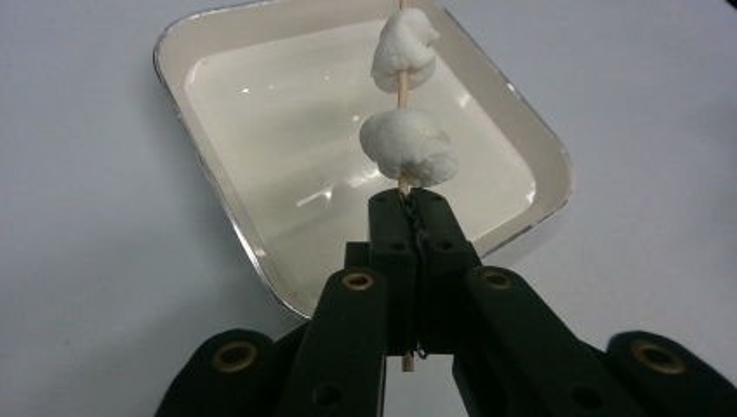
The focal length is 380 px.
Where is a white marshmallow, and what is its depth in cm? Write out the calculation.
Position in the image: (405, 143)
Edge pixels: (372, 160), (446, 135)
Size in pixels = sqrt((446 - 372)^2 + (160 - 135)^2) = 78 px
Real size: about 2.4 cm
Depth = focal length * real size / size in pixels = 380 * 2.4 / 78 = 11.7 cm
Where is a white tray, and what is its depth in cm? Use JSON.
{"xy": [265, 63], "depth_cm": 18.2}
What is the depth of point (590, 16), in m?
0.278
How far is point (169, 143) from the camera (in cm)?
15.4
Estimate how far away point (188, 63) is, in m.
0.167
